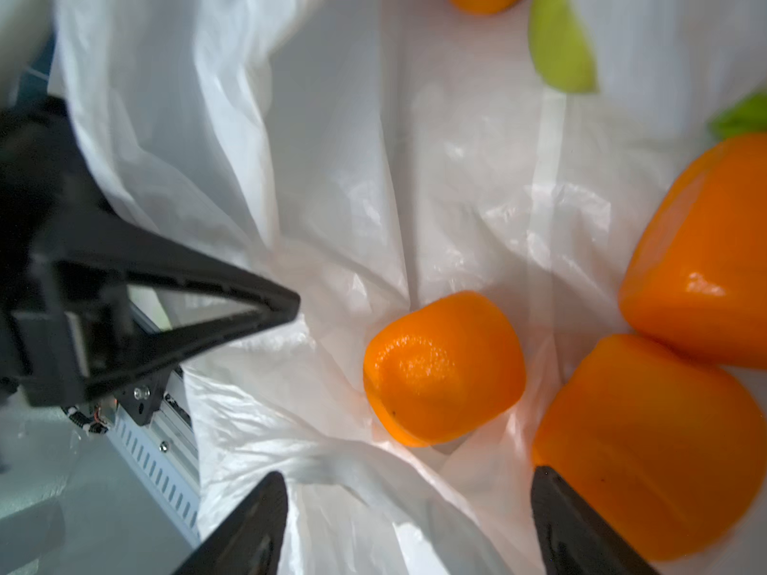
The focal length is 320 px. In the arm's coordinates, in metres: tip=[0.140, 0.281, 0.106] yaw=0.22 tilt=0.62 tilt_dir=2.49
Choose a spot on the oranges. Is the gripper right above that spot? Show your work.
Oranges: pixel (443, 368)
Where the gripper would land: (447, 424)
Gap right in the picture ≈ -0.001 m
Gap up in the picture ≈ 0.024 m
Picture right, in the arm's axes = (cos(yaw), sin(yaw)) = (cos(0.22), sin(0.22)) = (0.976, 0.218)
Picture up, in the arm's axes = (-sin(yaw), cos(yaw)) = (-0.218, 0.976)
Move = gap right × picture right + gap up × picture up = -0.001 × (0.976, 0.218) + 0.024 × (-0.218, 0.976) = (-0.006, 0.023) m
Goal = tip + move = (0.140, 0.281) + (-0.006, 0.023) = (0.134, 0.304) m
Length of the move = √((-0.006)² + 0.023²) = 0.024 m
Lined up (within 0.02 m)? 0.024 ≥ 0.02, so no
